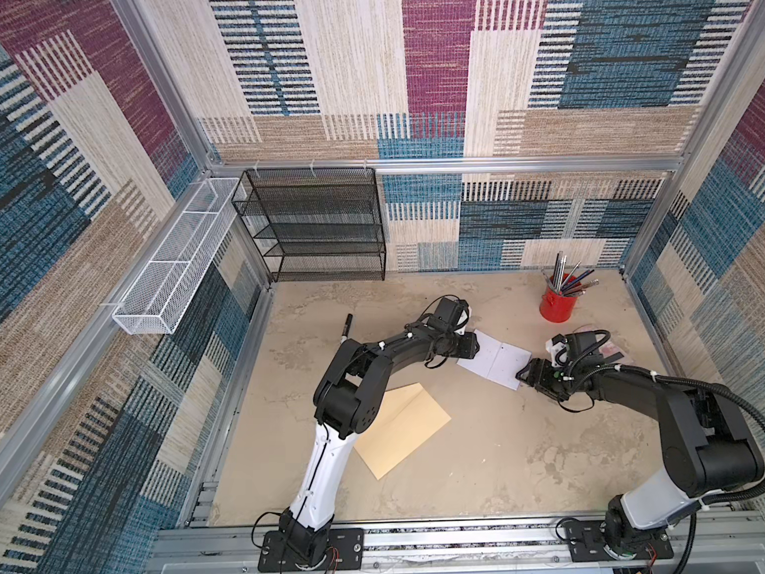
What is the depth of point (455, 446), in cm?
87.8
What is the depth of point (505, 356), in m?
1.031
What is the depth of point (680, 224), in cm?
100.5
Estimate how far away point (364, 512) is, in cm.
79.4
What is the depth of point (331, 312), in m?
1.139
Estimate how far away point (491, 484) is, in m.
0.827
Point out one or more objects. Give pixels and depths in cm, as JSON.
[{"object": "red pen cup", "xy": [555, 306], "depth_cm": 106.6}, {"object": "black mesh wire shelf", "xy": [304, 220], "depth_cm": 110.9}, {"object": "pens in red cup", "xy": [567, 282], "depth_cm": 106.9}, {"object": "white mesh wire basket", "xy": [158, 299], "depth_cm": 71.6}]
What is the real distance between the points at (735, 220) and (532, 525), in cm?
78.3
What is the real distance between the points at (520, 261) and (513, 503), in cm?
73.7
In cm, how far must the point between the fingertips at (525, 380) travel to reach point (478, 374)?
12.2
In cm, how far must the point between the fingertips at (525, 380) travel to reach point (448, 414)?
21.4
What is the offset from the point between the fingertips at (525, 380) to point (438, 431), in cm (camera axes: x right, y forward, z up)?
-22.2, -5.4, -11.1
